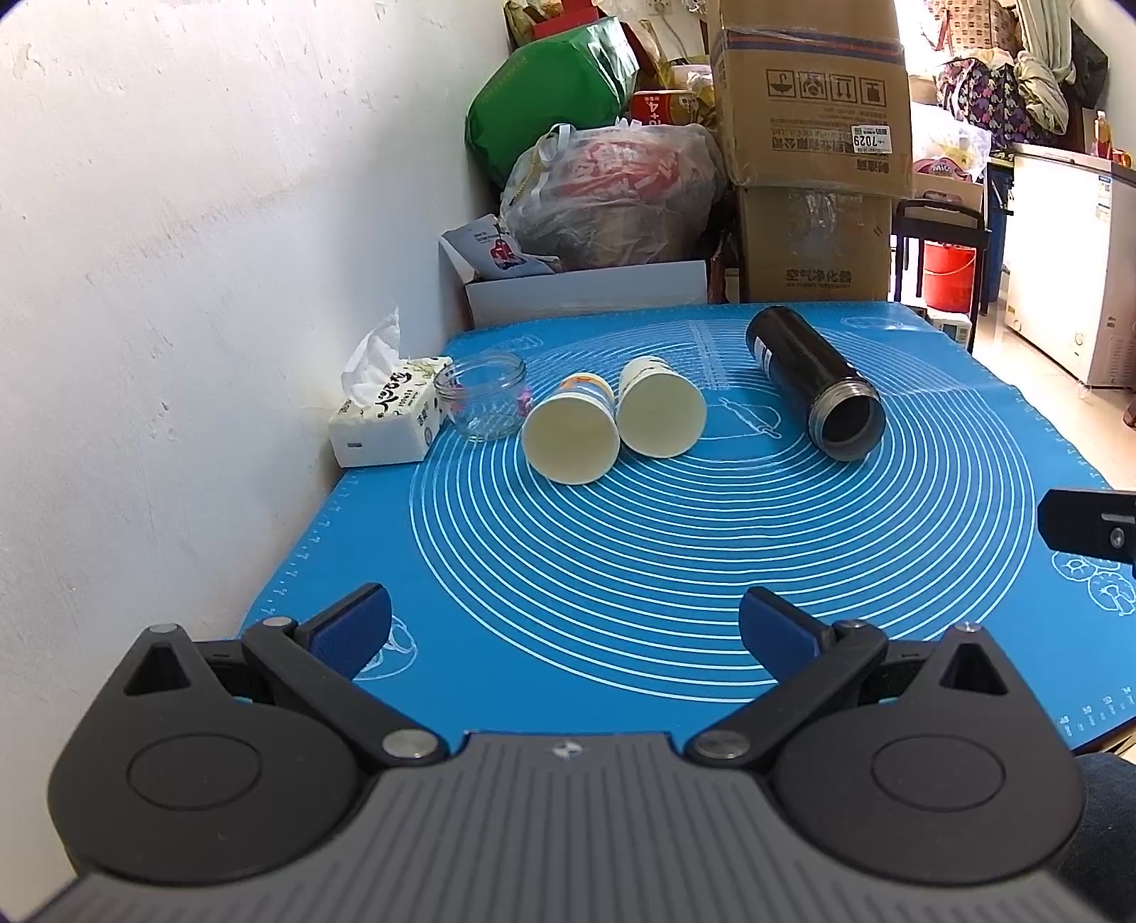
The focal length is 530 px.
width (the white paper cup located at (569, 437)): 7.7 centimeters
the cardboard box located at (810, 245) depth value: 68.2 centimeters
